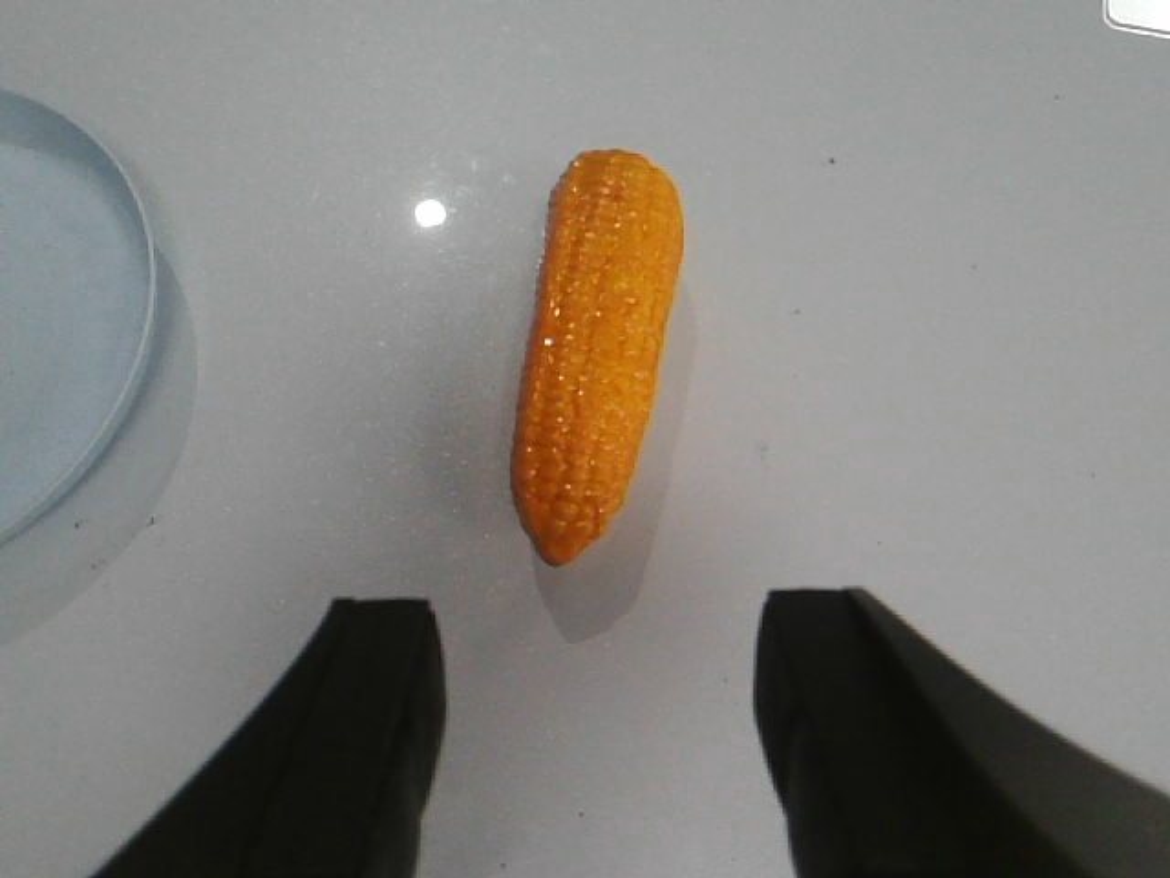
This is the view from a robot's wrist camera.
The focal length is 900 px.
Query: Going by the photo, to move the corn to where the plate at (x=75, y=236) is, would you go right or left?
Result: Left.
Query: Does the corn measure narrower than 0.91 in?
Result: No.
